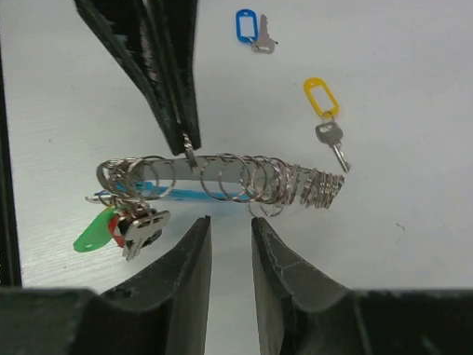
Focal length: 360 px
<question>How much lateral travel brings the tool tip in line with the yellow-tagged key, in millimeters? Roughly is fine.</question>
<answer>right 81 millimeters</answer>
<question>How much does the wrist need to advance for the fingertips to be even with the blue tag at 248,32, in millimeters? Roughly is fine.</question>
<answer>280 millimeters</answer>
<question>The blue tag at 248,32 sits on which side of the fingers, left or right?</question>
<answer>right</answer>
